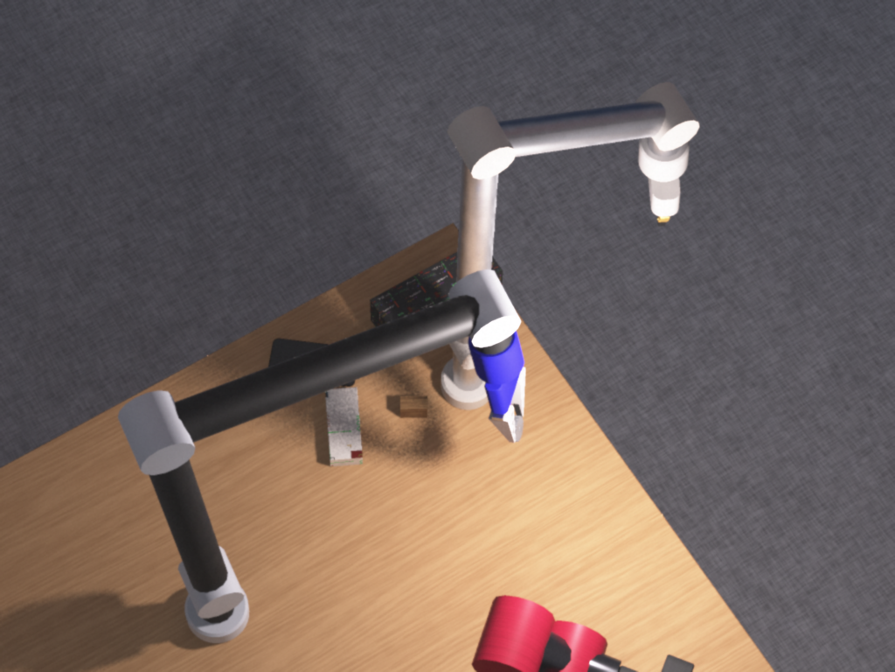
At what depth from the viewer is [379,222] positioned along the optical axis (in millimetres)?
4936

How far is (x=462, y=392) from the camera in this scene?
3.71 metres

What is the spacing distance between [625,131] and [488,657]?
2.454 ft

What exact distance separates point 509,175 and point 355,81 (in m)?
0.41

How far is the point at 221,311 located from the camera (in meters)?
4.84

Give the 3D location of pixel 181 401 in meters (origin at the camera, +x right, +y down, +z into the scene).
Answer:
(-0.337, 0.082, 2.965)

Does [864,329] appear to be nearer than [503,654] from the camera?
No

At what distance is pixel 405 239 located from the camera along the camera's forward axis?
4919mm

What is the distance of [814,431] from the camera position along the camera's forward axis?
15.521 feet

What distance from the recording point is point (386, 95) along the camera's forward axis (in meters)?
5.08

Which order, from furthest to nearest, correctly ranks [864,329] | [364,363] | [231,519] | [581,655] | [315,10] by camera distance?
[315,10], [864,329], [231,519], [581,655], [364,363]

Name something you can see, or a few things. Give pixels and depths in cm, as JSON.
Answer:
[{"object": "box", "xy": [343, 427], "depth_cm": 368.7}]

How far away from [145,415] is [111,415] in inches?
32.14

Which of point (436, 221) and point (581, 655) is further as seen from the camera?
point (436, 221)

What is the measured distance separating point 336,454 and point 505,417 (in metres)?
0.40

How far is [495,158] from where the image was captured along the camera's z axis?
3066mm

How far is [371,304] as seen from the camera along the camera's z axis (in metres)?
3.74

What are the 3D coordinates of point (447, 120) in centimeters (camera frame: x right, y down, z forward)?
(-0.1, -46.4, 505.2)
